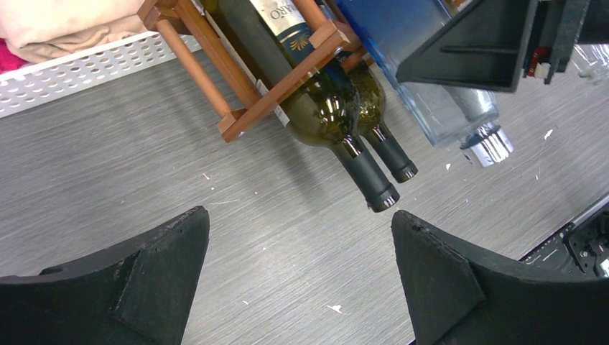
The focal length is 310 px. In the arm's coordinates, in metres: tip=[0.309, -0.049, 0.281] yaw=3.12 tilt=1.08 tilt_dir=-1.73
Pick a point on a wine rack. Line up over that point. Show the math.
Wine rack: at (171, 17)
Spot straight below the gripper: (252, 225)
Error right in the image: about -0.086 m
Error up in the image: about 0.166 m
Image right, in the arm's axes = (cos(yaw), sin(yaw)) = (cos(3.12), sin(3.12)) = (-1.000, 0.022)
Image up, in the arm's axes = (-sin(yaw), cos(yaw)) = (-0.022, -1.000)
Move = error right * image right + error up * image up = -0.086 * (-1.000, 0.022) + 0.166 * (-0.022, -1.000) = (0.082, -0.168) m
New position = tip + move = (0.309, -0.049) + (0.082, -0.168) = (0.391, -0.217) m
Distance to move = sqrt(0.082^2 + (-0.168)^2) = 0.187 m
Lined up already (within 0.02 m)? 0.187 >= 0.02, so no
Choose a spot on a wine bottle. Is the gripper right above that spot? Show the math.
Wine bottle: at (263, 26)
Spot straight below the gripper: (252, 225)
Error right in the image: about -0.011 m, ignoring height (the point only appears right of the landing spot because of the viewpoint)
Error up in the image: about 0.158 m
Image right, in the arm's axes = (cos(yaw), sin(yaw)) = (cos(3.12), sin(3.12)) = (-1.000, 0.022)
Image up, in the arm's axes = (-sin(yaw), cos(yaw)) = (-0.022, -1.000)
Move = error right * image right + error up * image up = -0.011 * (-1.000, 0.022) + 0.158 * (-0.022, -1.000) = (0.008, -0.158) m
New position = tip + move = (0.309, -0.049) + (0.008, -0.158) = (0.317, -0.207) m
Distance to move = sqrt(0.008^2 + (-0.158)^2) = 0.158 m
Lined up (within 0.02 m)? 0.158 >= 0.02, so no
